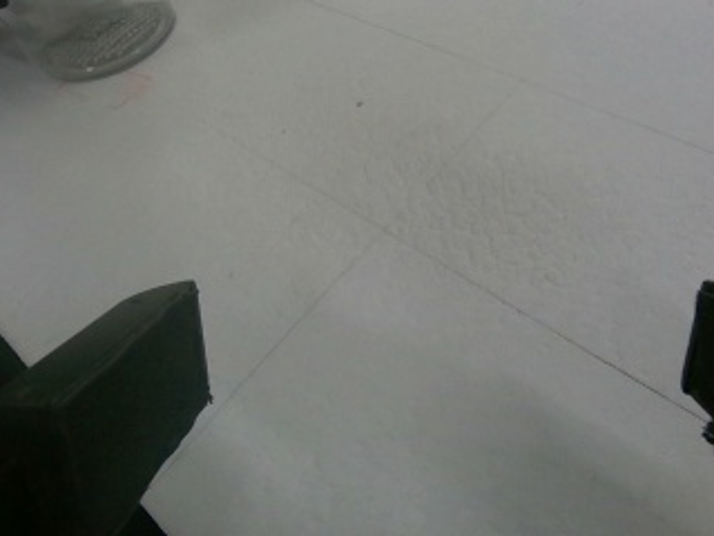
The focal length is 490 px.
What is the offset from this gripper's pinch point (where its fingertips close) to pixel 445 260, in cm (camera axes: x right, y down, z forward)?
(1.2, -0.9, 5.3)

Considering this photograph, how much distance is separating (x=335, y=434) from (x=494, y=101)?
0.477 feet

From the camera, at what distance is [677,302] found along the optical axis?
0.469 feet

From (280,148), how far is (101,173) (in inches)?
3.03

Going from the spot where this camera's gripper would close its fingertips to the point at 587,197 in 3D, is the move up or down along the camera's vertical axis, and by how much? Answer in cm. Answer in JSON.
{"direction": "up", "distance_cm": 3.2}

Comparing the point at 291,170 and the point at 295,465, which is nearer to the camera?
the point at 295,465

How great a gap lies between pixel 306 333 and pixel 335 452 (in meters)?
0.04

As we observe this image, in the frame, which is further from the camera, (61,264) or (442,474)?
(61,264)

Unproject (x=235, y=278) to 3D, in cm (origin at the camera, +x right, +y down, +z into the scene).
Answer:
(-4.2, 0.4, 17.5)

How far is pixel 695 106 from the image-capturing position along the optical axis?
0.591ft

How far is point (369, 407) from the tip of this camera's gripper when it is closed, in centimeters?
5.0

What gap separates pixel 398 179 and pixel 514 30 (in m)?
0.10

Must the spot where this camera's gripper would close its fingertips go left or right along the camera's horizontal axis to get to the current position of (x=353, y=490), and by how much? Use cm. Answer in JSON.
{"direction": "left", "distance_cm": 1.9}

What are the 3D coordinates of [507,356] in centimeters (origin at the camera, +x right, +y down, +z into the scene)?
(4.6, 2.7, 14.4)

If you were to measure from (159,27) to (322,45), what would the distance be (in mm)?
95

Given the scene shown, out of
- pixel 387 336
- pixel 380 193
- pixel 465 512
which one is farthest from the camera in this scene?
pixel 380 193

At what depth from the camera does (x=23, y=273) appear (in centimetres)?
19.2

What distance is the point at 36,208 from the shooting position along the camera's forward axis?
209 millimetres

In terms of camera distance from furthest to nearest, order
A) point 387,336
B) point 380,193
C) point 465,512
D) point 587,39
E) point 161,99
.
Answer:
point 161,99, point 587,39, point 380,193, point 387,336, point 465,512

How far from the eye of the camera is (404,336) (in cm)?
15.3

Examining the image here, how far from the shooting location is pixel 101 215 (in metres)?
0.20

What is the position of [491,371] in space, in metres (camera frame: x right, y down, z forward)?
(0.041, 0.031, 0.142)

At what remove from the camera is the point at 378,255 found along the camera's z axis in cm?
17.0

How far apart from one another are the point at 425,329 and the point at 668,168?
4.29 inches

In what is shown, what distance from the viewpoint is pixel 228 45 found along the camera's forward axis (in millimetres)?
248

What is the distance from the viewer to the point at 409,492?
130 mm

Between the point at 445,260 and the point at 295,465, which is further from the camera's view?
the point at 445,260
